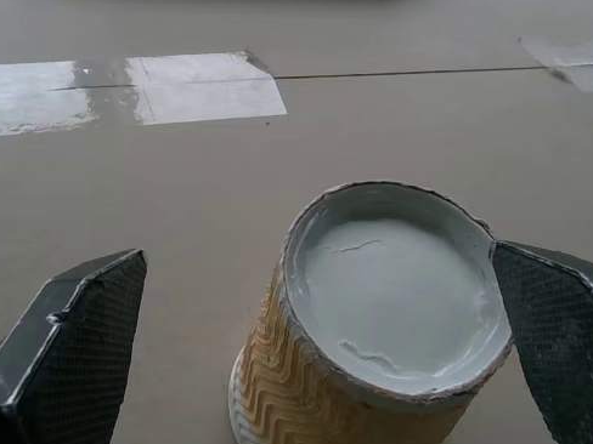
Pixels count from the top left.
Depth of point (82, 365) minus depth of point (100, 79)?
-0.188 metres

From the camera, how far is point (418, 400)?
0.098 metres

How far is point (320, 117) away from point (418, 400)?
0.183 metres

